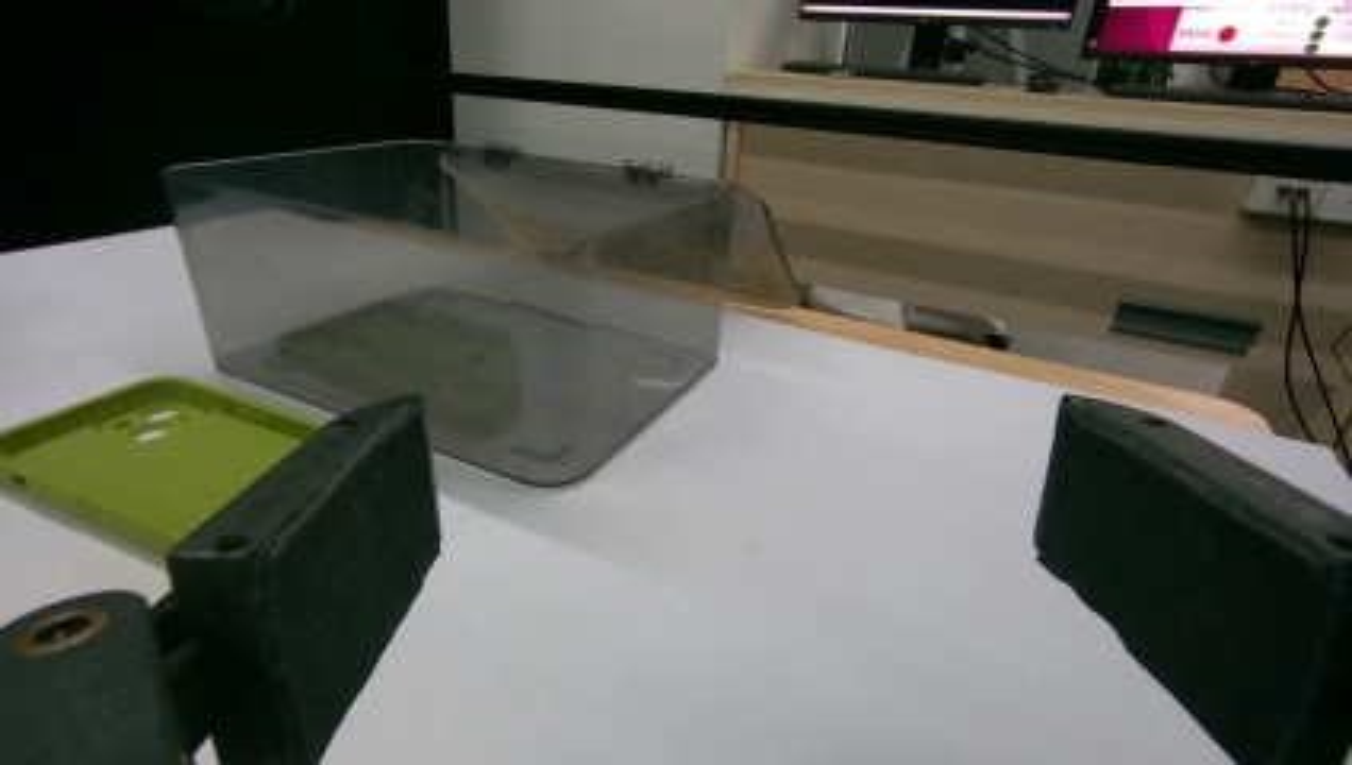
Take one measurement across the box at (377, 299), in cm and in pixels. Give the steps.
True span ~ 25.2 cm
Opposite edges: (193, 279), (716, 338)
Span in pixels = sqrt((716 - 193)**2 + (338 - 279)**2) = 526 px
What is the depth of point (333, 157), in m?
0.39
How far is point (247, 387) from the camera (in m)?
0.34
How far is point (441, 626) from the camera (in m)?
0.21
